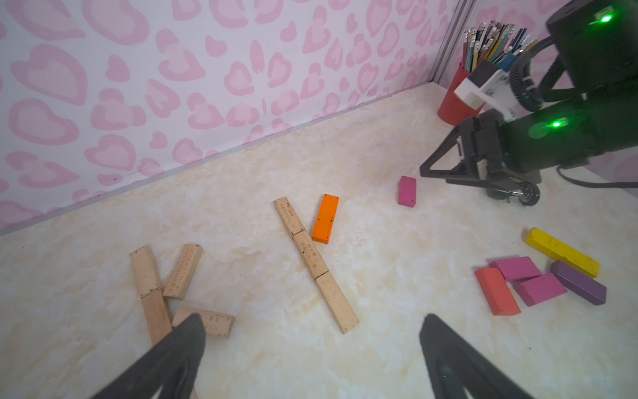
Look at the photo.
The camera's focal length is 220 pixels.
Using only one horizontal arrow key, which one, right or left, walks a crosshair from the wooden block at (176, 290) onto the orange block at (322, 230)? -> Right
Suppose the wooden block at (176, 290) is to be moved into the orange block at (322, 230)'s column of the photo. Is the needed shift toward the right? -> Yes
